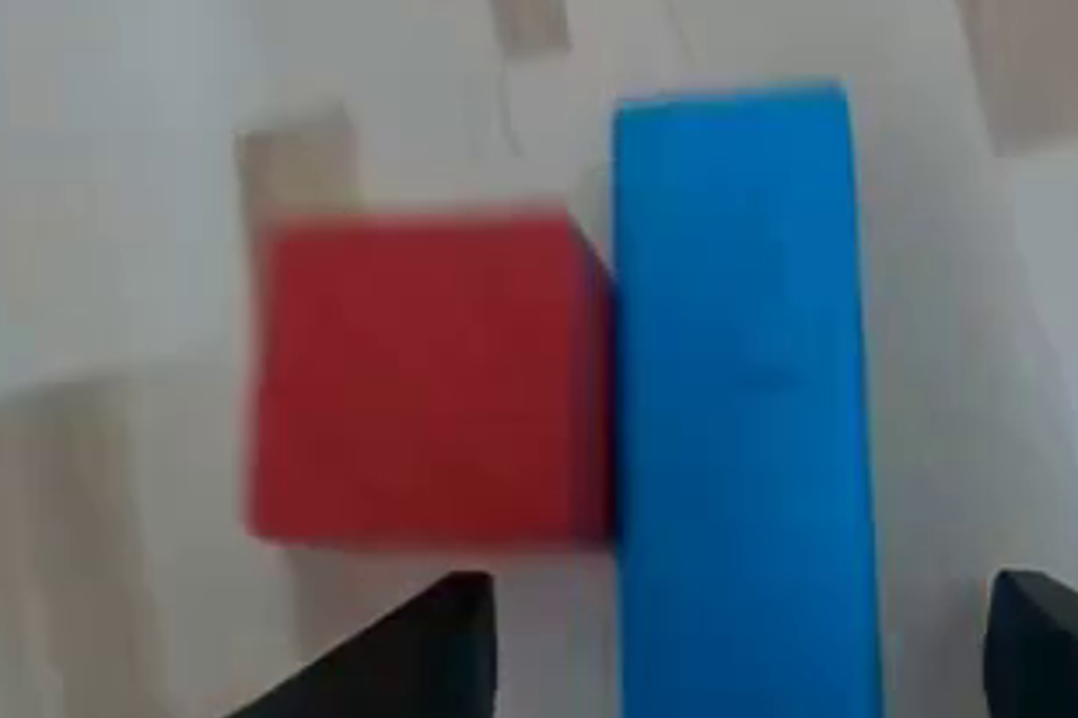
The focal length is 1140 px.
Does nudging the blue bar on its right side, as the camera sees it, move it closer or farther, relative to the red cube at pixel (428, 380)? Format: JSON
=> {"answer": "closer"}
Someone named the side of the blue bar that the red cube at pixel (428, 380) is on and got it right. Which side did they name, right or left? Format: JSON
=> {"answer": "left"}
